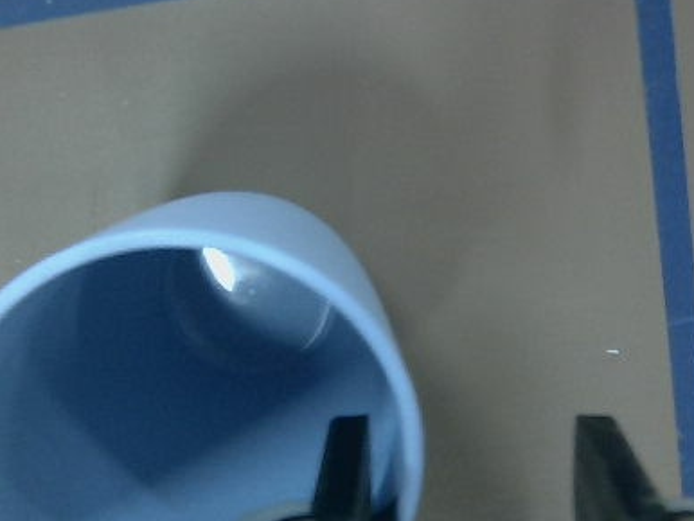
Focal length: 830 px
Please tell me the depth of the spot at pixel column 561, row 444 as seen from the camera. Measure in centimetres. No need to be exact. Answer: ~24 cm.
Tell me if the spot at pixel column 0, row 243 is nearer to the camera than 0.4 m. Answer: Yes.
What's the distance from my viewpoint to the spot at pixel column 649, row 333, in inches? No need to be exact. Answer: ~9 in.
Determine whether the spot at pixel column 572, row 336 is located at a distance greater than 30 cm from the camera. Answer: No.
